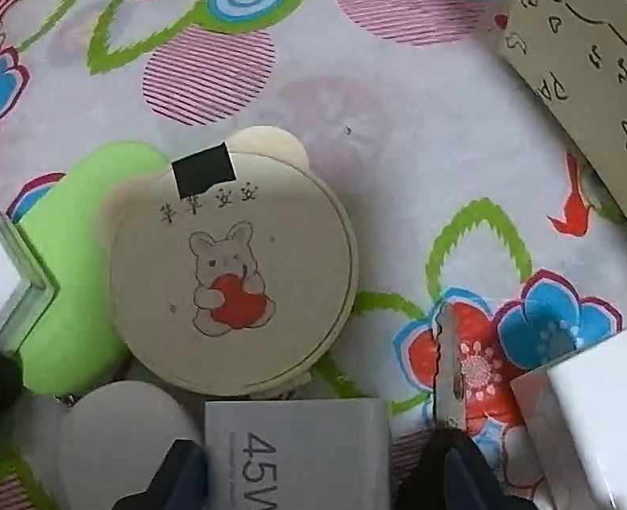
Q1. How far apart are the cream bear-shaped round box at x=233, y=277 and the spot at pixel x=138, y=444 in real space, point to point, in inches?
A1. 2.1 inches

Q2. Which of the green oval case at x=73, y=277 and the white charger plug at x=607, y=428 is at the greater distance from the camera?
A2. The green oval case

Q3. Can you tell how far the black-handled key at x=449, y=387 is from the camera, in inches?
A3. 5.2 inches

